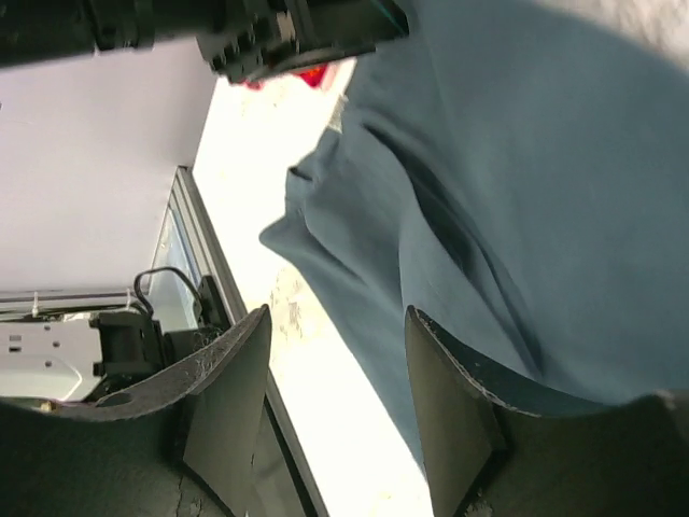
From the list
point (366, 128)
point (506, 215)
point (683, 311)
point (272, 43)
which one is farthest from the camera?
point (366, 128)

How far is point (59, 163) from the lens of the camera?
0.57 m

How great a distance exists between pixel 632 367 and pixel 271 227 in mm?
276

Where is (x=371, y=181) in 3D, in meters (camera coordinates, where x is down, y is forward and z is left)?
(-0.052, 0.280, -0.020)

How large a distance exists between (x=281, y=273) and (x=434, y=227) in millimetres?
197

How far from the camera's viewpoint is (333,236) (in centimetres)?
28.2

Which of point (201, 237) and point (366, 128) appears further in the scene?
point (201, 237)

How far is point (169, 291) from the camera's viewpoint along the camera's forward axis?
2.242 ft

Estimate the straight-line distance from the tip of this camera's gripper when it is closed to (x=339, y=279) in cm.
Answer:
16.0

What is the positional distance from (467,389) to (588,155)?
0.15m

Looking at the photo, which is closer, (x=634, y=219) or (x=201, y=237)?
(x=634, y=219)

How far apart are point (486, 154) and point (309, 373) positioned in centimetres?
23.4

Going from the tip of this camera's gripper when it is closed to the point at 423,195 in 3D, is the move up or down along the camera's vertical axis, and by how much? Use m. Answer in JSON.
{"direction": "up", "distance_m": 0.058}

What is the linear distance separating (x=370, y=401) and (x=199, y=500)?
0.24 m

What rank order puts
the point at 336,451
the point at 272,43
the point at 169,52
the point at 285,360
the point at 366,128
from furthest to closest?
the point at 169,52, the point at 285,360, the point at 336,451, the point at 366,128, the point at 272,43

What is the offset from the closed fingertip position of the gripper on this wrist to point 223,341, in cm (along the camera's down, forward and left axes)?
(0.1, -3.8, 2.9)

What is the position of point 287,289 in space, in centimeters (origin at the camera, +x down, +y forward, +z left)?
(2.8, 39.2, 5.1)

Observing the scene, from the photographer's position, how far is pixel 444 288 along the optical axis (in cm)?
23.1

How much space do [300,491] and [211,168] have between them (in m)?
0.39

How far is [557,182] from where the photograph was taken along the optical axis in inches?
7.64

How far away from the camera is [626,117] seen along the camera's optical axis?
0.562 ft

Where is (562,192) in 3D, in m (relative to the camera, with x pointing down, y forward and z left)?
(-0.031, 0.192, -0.101)

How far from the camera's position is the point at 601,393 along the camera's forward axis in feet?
0.59

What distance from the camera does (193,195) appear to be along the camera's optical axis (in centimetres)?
61.2

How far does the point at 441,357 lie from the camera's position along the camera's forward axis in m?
0.10

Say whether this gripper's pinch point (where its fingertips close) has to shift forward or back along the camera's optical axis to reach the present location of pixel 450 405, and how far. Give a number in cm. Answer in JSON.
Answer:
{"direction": "back", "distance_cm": 5.9}
